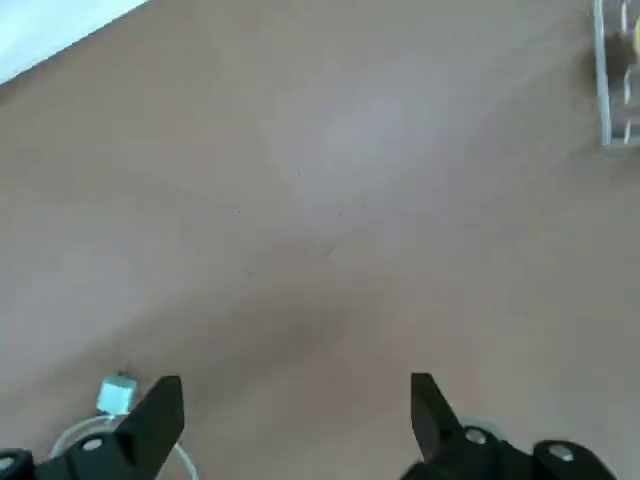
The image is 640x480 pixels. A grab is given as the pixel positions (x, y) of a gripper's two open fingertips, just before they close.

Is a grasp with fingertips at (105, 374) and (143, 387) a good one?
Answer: Yes

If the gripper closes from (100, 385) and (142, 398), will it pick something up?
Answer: Yes

